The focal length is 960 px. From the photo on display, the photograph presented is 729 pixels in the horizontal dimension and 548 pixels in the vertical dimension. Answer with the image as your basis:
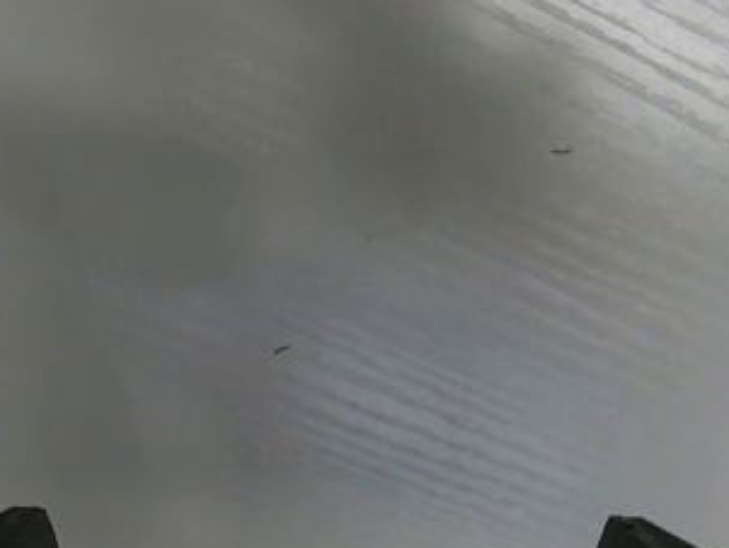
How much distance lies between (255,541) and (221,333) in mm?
52

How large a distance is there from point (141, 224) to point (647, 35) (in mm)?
99

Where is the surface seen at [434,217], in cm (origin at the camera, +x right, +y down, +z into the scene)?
(1.3, -1.0, 18.7)

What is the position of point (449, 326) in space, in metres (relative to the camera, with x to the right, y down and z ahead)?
(0.017, 0.011, 0.194)

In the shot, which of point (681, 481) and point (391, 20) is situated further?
point (681, 481)

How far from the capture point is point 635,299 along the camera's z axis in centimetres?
19.1

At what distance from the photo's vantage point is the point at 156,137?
0.18m

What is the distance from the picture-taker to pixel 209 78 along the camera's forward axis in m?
0.18

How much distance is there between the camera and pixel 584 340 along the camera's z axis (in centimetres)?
19.4

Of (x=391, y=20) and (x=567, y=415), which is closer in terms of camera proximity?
(x=391, y=20)

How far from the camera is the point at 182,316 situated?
0.19 meters

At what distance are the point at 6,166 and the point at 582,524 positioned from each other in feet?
0.47

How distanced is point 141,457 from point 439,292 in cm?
7.5

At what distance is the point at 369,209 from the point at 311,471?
0.06 metres

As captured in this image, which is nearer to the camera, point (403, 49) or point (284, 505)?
point (403, 49)

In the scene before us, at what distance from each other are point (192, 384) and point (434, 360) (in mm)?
51

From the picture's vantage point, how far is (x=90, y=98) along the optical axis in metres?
0.18

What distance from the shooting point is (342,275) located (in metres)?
0.19

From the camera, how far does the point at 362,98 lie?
7.06 inches

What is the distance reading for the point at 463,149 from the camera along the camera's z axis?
18.2cm

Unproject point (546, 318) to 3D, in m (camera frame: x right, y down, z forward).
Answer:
(0.036, 0.009, 0.193)
